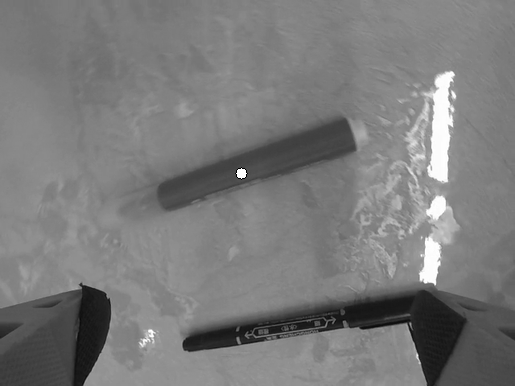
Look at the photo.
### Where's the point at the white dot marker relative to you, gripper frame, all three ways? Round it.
left 0.01 meters; up 0.02 meters; forward 0.07 meters

